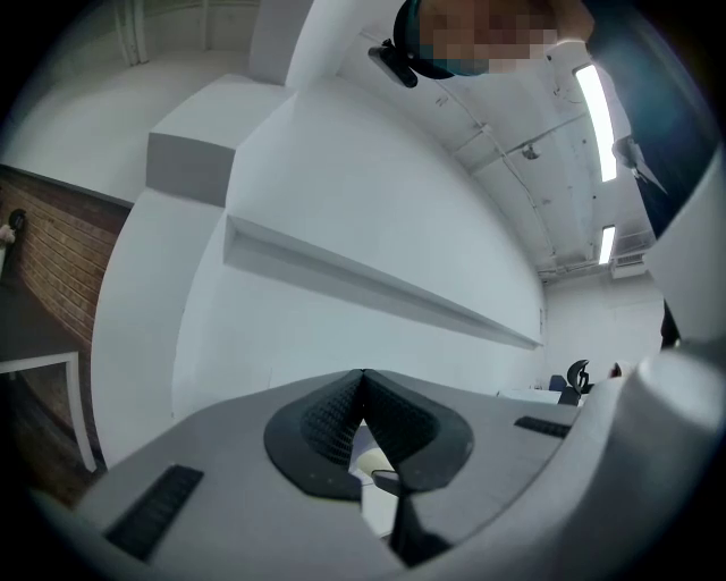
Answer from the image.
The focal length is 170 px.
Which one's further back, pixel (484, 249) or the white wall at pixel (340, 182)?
pixel (484, 249)

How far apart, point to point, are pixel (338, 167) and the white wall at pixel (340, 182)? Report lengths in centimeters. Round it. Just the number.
9

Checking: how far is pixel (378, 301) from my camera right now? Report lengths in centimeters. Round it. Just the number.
91

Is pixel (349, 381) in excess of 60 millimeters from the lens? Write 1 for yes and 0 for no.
1

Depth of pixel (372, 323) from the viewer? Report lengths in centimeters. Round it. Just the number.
88

